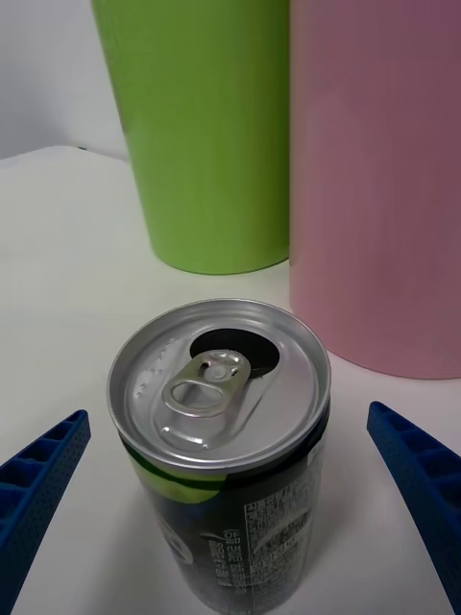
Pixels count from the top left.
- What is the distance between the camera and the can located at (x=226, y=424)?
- About 8.0 centimeters
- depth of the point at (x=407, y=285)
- About 18.1 centimeters
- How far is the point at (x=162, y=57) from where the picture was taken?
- About 22.1 centimeters
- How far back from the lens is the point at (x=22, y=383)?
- About 23.4 centimeters
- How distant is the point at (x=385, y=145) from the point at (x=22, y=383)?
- About 23.7 centimeters
